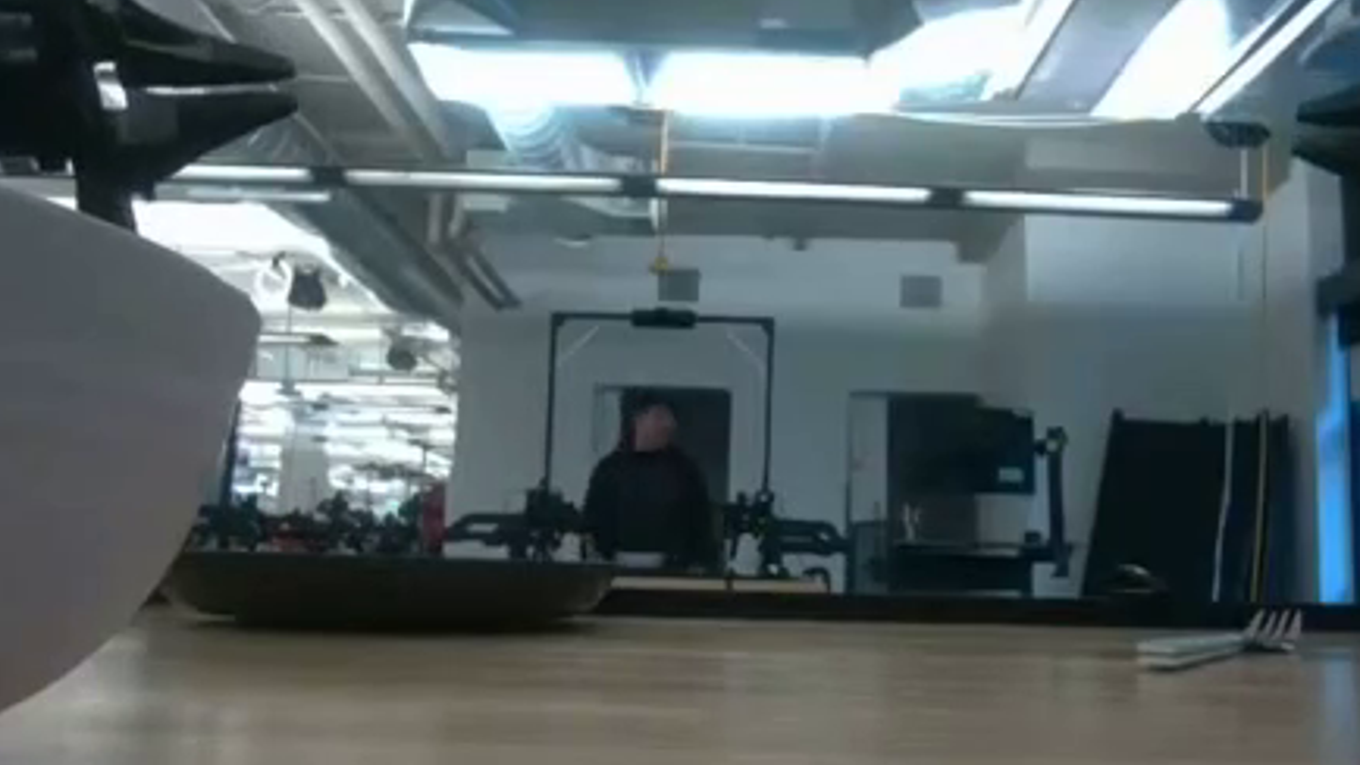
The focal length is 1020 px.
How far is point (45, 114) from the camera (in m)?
0.411
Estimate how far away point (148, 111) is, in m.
0.456
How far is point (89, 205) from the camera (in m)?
0.464
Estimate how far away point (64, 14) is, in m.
0.412
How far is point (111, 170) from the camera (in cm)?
44.3
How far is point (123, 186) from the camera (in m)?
0.450
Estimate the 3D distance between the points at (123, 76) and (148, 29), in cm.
3.9
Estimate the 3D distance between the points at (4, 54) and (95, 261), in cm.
9.0
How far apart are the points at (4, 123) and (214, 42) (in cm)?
9.0
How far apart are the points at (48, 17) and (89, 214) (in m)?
0.086
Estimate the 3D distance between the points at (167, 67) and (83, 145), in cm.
5.1
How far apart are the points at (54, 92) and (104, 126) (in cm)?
2.1
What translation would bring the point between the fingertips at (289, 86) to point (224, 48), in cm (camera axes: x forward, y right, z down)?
-2.3, -1.9, -0.8
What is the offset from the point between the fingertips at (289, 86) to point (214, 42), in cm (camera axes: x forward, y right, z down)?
-2.3, -2.3, -1.1
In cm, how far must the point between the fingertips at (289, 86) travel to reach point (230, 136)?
3.7
